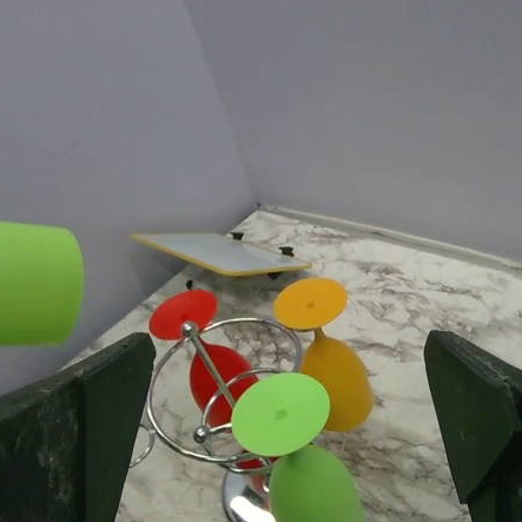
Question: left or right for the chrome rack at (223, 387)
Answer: left

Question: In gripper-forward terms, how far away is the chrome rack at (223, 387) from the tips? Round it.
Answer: 14 cm

